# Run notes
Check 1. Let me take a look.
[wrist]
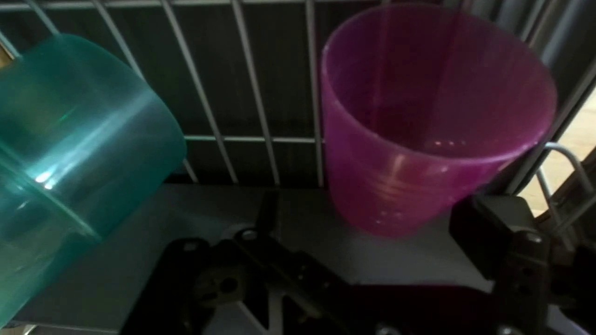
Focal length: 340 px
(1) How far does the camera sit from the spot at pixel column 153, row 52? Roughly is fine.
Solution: 0.18m
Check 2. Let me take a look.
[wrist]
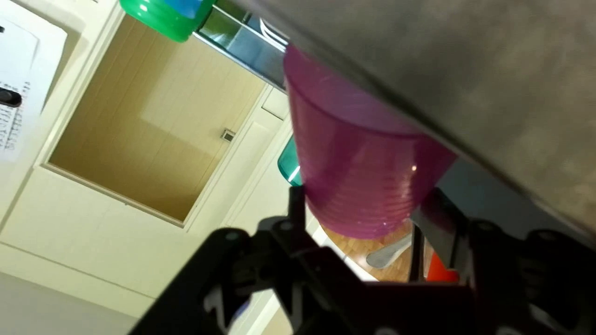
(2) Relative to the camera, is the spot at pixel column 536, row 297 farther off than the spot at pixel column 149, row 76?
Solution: no
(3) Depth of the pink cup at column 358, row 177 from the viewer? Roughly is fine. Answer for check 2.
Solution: 0.12m
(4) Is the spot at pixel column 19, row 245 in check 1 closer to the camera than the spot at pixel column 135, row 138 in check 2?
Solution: yes
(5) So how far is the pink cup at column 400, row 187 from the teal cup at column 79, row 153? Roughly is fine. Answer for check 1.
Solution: 0.13m
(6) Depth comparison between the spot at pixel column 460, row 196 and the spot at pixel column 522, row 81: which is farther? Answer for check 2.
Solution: the spot at pixel column 460, row 196
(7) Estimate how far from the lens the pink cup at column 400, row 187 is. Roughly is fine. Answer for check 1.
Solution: 0.12m
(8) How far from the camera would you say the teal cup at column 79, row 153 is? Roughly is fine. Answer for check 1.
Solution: 0.14m
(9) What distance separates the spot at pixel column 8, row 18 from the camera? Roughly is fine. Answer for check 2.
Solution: 1.63m
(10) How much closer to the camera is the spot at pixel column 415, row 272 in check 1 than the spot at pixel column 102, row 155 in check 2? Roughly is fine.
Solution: 2.50m
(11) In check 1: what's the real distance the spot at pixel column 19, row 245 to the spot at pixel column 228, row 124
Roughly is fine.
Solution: 0.12m
